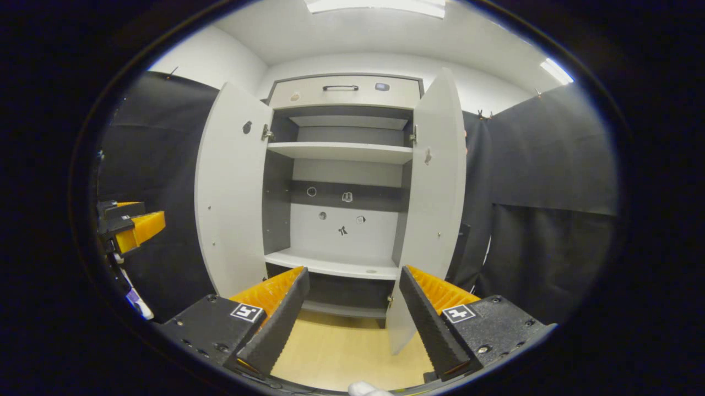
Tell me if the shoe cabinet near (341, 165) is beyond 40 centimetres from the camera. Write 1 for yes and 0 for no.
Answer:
1
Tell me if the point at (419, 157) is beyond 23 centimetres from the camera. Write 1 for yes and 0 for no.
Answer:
1
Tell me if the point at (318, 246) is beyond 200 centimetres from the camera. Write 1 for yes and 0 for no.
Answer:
0
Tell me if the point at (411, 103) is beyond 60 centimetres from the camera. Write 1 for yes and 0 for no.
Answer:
0
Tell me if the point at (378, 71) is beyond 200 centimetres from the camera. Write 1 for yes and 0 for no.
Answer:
0
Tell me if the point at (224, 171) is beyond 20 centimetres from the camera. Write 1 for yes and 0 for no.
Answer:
1
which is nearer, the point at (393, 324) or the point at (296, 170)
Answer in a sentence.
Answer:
Measured from the camera, the closer of the point at (393, 324) and the point at (296, 170) is the point at (393, 324).
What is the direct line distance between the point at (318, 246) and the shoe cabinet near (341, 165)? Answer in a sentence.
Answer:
From the point at (318, 246) to the shoe cabinet near (341, 165) it is 43.9 centimetres.
